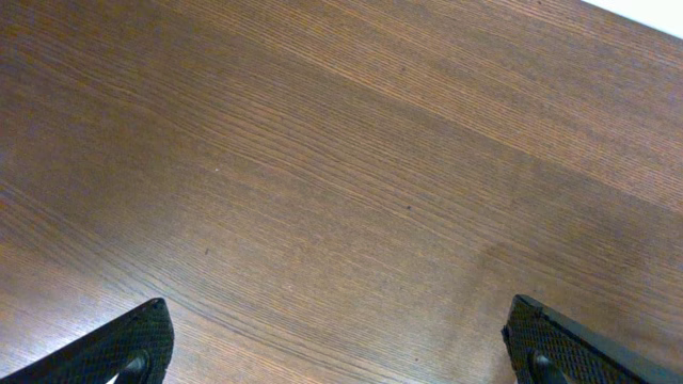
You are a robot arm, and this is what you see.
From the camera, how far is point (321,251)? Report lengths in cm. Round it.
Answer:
34
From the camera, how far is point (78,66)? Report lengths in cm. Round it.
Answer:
34
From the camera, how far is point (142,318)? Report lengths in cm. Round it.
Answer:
8
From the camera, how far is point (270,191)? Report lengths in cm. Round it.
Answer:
34
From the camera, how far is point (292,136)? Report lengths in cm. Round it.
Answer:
34
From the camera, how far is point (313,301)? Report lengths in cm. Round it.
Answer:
34
